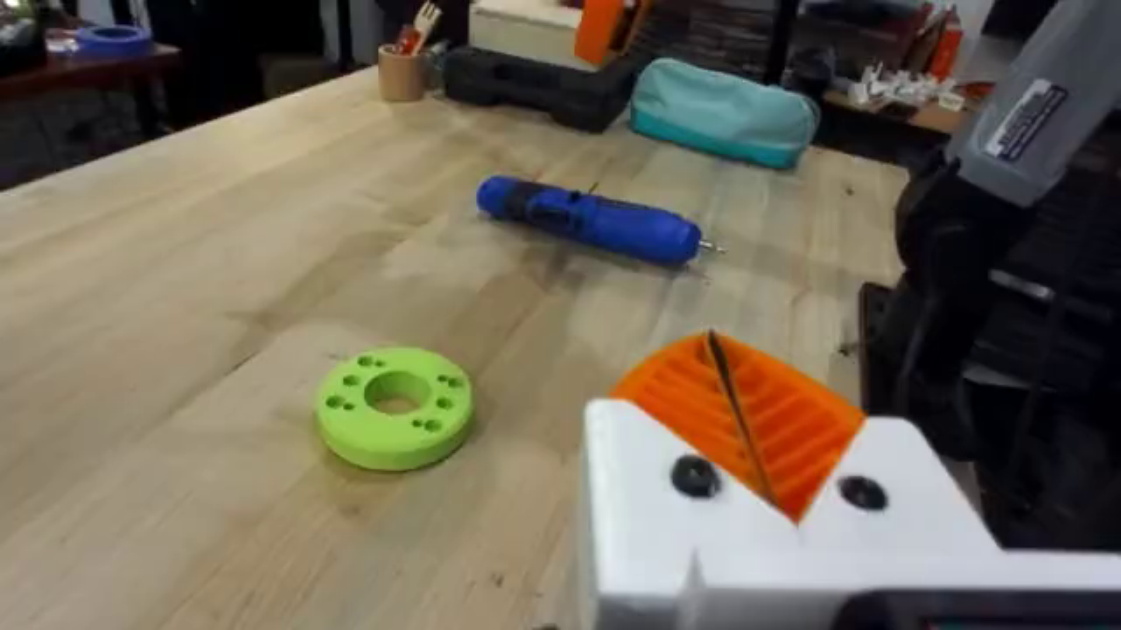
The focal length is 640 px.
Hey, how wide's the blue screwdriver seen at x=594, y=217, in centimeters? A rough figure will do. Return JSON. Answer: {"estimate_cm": 4}
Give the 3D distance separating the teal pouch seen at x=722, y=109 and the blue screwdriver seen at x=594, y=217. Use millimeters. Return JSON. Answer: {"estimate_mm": 355}
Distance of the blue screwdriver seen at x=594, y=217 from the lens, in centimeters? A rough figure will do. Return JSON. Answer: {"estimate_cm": 55}
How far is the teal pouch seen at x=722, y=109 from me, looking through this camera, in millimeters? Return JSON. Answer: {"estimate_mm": 805}
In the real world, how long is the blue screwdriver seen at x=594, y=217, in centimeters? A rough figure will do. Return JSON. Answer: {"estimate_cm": 21}
